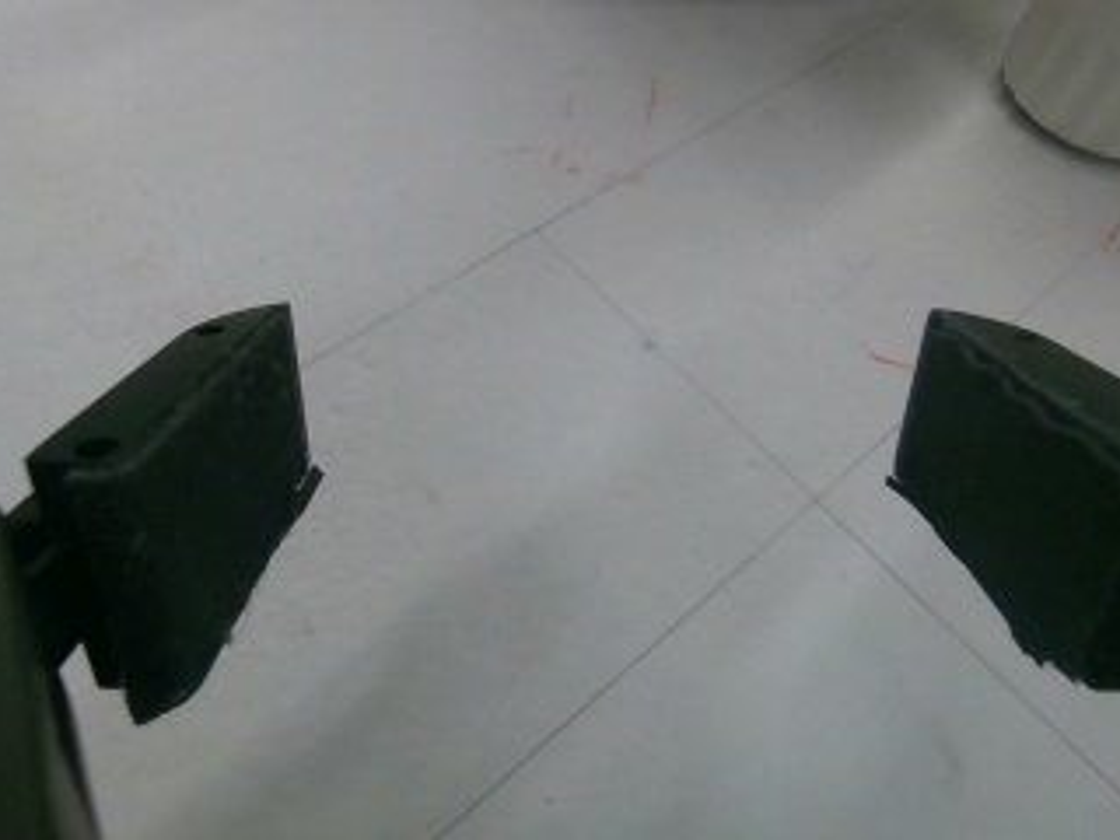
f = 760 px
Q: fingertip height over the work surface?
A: 4.9 centimeters
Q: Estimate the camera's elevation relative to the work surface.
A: 14.0 centimeters
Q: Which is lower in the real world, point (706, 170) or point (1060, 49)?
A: point (706, 170)
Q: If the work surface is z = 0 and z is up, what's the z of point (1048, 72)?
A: 1.9 centimeters
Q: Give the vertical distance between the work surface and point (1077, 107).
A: 1.6 centimeters
